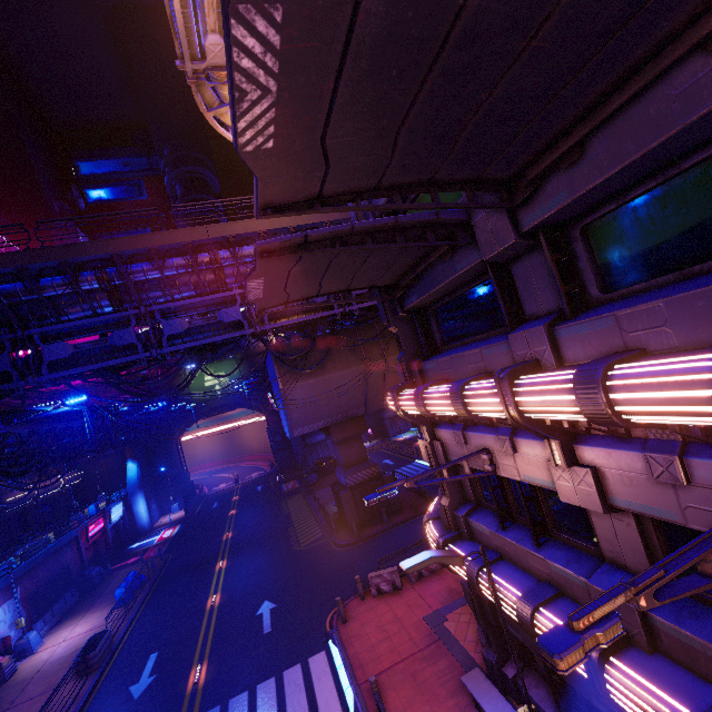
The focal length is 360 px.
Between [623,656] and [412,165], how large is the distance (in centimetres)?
821

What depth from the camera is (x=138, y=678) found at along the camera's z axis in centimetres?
1631

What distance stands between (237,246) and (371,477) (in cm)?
1807

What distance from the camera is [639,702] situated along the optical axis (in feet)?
16.9

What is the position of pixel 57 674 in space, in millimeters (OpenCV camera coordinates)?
(-15169, 16186, 18078)

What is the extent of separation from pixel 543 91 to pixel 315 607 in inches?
830

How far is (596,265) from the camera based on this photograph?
18.6 ft

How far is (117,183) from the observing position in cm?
5991

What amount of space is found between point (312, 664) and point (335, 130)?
18.0 metres

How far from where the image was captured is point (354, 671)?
1293cm

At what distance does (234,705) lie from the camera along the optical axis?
43.3 ft

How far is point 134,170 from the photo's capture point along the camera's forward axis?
200 feet

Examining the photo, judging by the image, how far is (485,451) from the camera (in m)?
8.43

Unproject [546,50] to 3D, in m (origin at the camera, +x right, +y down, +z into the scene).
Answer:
(1.80, -2.88, 3.36)

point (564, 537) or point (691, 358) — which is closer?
point (691, 358)

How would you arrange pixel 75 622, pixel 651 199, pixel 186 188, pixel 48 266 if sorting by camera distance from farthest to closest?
pixel 186 188 → pixel 75 622 → pixel 48 266 → pixel 651 199

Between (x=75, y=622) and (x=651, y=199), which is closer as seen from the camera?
(x=651, y=199)

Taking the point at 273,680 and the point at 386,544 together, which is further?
the point at 386,544

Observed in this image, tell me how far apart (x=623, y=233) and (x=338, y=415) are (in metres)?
22.0

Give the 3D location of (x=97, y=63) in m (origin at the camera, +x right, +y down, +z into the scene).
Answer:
(-39.92, -45.07, 54.94)

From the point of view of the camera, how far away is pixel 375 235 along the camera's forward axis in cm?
657

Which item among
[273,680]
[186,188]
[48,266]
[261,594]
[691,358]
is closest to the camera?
[691,358]

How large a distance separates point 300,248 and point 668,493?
6.60m
